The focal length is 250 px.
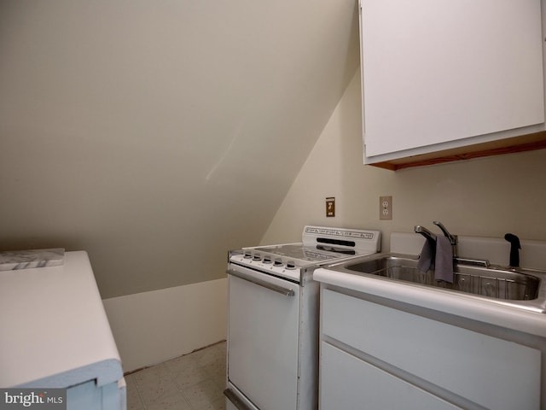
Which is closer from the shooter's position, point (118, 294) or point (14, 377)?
point (14, 377)

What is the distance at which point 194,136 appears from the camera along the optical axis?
1.39 meters

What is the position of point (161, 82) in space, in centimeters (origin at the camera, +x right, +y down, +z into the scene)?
(-52, -57, 114)

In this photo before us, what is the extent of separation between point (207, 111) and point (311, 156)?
93 cm

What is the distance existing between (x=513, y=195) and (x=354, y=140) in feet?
2.82

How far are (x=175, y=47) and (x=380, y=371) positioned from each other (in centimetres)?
151

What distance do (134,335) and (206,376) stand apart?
2.15 feet

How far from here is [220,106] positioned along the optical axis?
1348 mm

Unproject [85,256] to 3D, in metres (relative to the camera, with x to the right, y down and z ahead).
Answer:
(-0.98, 0.27, 1.28)

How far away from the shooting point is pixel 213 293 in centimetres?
235

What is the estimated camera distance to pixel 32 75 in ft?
3.02

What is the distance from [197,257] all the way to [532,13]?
222cm

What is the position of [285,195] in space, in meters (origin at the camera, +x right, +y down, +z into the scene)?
(0.11, -0.09, 2.19)

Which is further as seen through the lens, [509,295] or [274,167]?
[274,167]

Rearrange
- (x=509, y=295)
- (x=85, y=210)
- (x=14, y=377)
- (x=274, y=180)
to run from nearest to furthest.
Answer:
(x=14, y=377)
(x=509, y=295)
(x=85, y=210)
(x=274, y=180)

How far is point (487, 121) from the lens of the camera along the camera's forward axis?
883mm

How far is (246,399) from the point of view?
1329mm

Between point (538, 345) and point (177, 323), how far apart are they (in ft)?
7.37

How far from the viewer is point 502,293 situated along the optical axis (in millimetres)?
1010

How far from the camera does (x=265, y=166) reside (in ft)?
6.00

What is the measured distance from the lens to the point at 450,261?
1.05 m

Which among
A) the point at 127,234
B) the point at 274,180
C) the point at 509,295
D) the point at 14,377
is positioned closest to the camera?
the point at 14,377

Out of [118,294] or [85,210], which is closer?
[85,210]
